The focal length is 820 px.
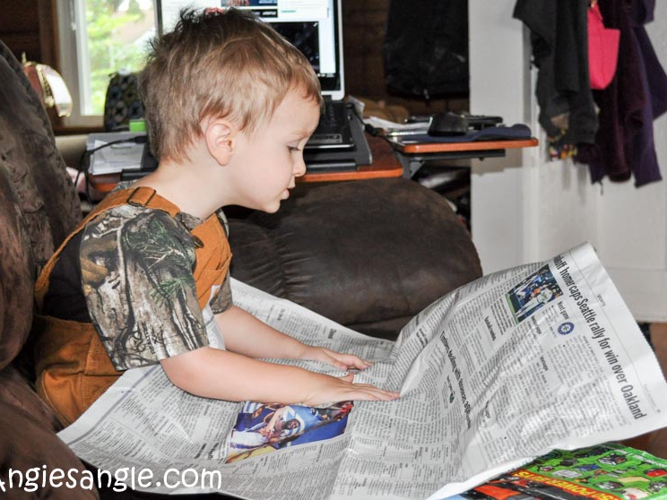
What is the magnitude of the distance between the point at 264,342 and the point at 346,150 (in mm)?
525

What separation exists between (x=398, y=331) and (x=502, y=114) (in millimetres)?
1363

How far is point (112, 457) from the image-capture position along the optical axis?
0.85 meters

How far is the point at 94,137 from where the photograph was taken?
1.77 m

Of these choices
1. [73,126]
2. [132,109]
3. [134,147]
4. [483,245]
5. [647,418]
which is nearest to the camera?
[647,418]

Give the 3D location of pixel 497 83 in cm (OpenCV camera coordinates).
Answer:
(50, -51, 250)

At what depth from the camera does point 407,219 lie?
142 cm

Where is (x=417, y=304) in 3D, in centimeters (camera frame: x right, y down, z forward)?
(14, 9, 133)

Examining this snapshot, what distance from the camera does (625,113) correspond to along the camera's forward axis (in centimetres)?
290

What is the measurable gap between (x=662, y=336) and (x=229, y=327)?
2.23 metres

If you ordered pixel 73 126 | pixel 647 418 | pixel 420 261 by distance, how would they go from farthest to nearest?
pixel 73 126 > pixel 420 261 > pixel 647 418

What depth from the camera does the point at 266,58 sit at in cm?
107

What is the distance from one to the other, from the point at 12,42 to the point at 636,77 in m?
3.72

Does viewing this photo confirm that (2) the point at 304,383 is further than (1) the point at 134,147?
No

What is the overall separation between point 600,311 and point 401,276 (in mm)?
502

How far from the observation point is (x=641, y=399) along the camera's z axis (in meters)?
0.77

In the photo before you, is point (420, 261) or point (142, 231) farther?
point (420, 261)

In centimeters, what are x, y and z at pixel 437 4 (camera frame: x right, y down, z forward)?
(44, -103, 344)

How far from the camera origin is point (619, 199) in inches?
129

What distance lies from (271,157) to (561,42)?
63.5 inches

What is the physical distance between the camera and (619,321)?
84cm

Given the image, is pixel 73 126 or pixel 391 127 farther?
pixel 73 126

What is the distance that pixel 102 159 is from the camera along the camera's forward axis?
1602 millimetres
